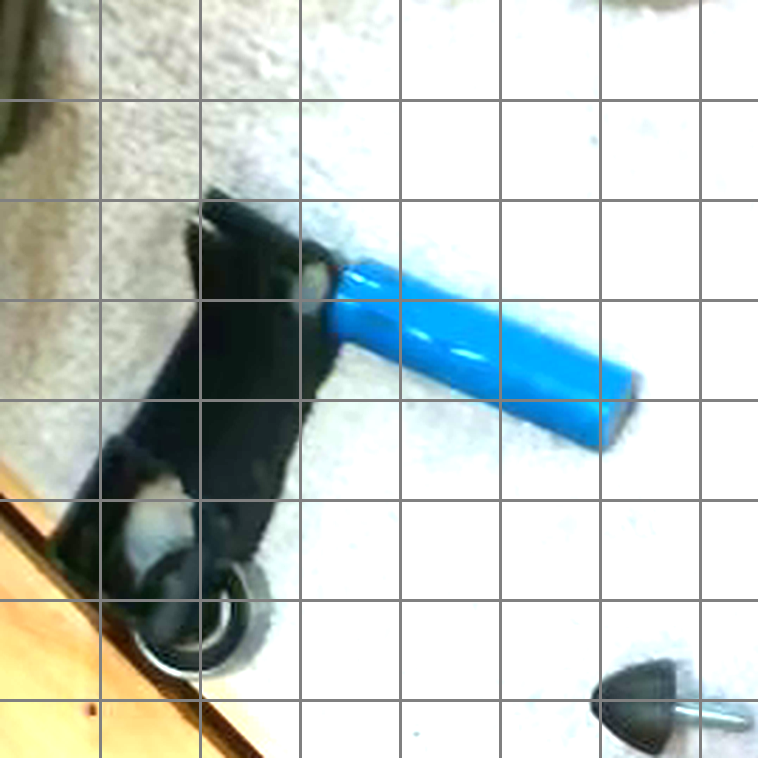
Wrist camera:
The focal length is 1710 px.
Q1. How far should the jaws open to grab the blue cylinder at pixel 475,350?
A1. 17mm.

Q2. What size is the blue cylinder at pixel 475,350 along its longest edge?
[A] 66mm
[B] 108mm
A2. A

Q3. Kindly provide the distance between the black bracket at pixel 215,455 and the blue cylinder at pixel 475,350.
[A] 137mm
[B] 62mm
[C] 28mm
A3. B

